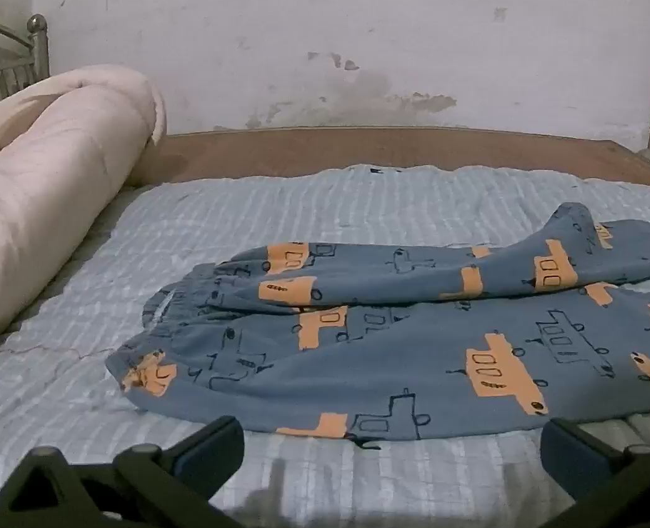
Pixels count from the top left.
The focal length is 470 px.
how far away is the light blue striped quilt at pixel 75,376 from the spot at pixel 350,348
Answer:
22.1cm
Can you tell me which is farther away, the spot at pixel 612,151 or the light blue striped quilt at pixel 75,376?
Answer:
the spot at pixel 612,151
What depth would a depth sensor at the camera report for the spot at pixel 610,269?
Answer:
39.0cm
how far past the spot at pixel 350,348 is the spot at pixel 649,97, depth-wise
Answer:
98.7cm
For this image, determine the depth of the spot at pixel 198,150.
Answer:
130.6cm
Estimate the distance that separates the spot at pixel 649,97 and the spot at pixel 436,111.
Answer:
80.5cm
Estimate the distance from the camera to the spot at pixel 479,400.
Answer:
25.8cm
